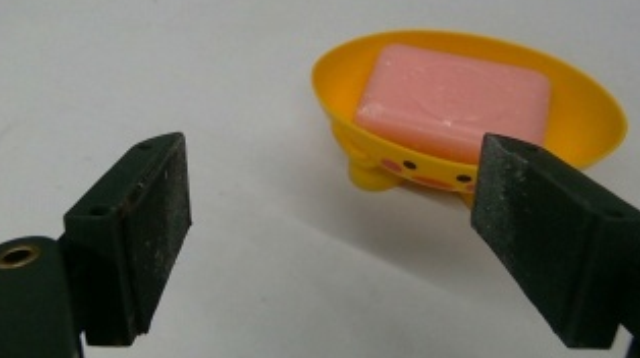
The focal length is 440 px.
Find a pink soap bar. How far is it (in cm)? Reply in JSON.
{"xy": [441, 98], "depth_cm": 18.7}
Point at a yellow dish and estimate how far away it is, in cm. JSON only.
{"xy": [588, 125], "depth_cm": 18.3}
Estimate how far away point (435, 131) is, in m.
0.180
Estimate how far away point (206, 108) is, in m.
0.276
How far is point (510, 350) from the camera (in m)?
0.179
